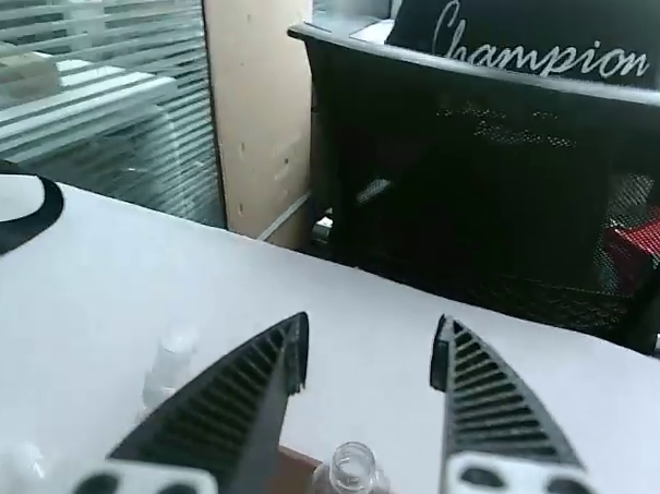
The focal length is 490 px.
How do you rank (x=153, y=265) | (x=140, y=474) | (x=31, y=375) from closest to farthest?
(x=140, y=474)
(x=31, y=375)
(x=153, y=265)

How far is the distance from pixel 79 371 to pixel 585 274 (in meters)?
0.509

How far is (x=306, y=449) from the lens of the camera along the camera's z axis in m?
0.337

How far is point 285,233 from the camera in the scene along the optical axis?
1560 mm

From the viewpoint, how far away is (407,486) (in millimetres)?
318

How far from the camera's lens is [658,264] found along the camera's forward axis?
0.512 metres

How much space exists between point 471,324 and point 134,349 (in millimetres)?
293

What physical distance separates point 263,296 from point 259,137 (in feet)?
2.838

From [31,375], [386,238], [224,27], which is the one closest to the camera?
[31,375]

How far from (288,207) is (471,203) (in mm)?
1011

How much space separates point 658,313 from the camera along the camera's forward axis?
53.0 cm

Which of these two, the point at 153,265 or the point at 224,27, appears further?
the point at 224,27

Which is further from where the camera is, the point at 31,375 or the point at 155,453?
the point at 31,375

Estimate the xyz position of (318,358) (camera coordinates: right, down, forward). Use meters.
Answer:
(-0.010, 0.092, 0.407)

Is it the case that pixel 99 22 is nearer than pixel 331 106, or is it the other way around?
pixel 331 106

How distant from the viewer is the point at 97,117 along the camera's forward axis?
2.823 feet

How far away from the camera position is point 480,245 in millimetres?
580

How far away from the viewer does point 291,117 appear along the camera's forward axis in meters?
1.386

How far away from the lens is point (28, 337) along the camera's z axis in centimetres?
41.2

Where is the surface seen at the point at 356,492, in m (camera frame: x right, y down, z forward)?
(0.012, 0.110, 0.219)

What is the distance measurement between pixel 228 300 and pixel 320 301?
86mm

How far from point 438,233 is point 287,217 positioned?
97.6 centimetres

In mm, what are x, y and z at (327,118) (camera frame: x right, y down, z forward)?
(-3, -159, 610)
